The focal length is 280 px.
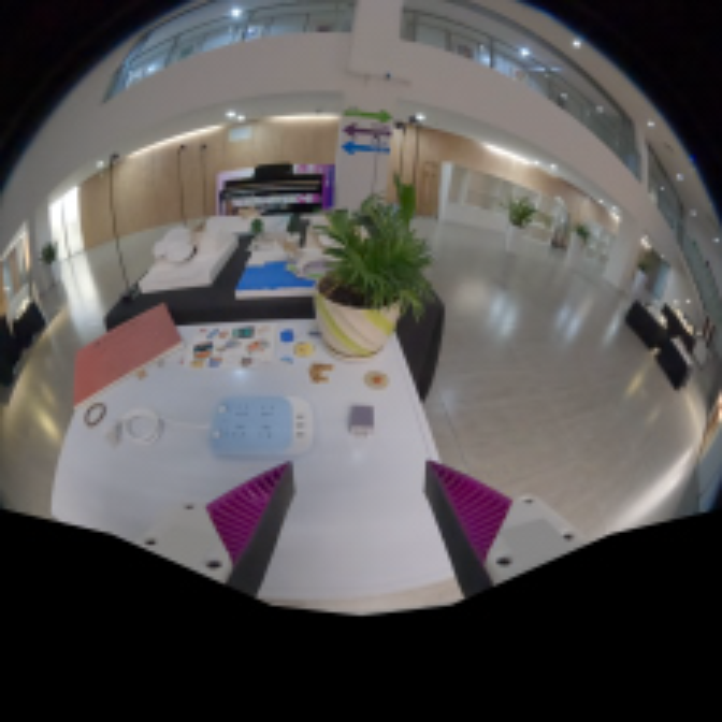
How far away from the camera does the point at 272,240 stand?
119.4 cm

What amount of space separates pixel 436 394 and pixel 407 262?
1.379m

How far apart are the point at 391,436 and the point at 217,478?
12.18 inches

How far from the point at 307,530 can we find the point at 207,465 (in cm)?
19.8

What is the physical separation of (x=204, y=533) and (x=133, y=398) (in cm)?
59.9

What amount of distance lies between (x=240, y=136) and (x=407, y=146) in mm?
3180

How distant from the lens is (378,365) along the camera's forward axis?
2.060ft

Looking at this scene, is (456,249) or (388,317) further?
(456,249)

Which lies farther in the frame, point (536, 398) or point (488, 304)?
point (488, 304)

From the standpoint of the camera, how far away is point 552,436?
150.7 cm

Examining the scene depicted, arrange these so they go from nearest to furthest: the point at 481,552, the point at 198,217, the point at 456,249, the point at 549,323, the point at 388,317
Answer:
the point at 481,552 → the point at 388,317 → the point at 549,323 → the point at 456,249 → the point at 198,217

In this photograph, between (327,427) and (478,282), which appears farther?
(478,282)

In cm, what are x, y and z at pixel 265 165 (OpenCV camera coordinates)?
(-129.2, -262.5, 297.7)

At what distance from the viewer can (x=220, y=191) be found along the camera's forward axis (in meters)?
2.962

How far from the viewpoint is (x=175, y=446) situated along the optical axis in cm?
40.9

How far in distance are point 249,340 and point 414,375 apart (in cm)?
63.8

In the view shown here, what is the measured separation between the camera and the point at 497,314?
2.597 metres

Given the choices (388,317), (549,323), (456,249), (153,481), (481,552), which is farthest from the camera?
(456,249)

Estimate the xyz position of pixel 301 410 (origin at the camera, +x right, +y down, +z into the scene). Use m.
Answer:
(-0.106, 0.090, 0.487)

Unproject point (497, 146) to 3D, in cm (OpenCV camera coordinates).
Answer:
(263.6, -411.7, 371.4)

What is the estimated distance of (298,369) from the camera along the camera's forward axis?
0.596 metres

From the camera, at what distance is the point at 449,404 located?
168.5cm

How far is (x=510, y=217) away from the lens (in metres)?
3.969
